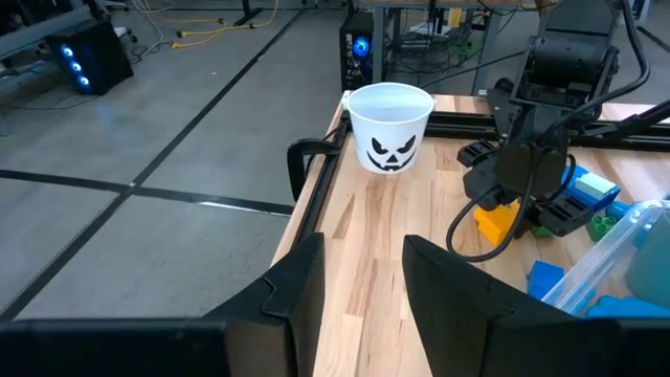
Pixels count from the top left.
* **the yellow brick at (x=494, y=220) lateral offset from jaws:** right: 21 centimeters
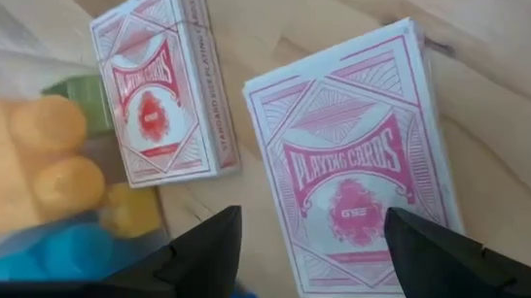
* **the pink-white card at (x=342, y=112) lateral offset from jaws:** right: 1 centimeter
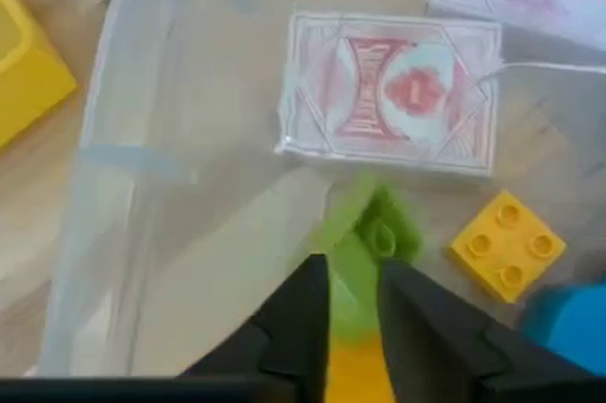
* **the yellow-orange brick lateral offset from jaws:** right: 6 centimeters
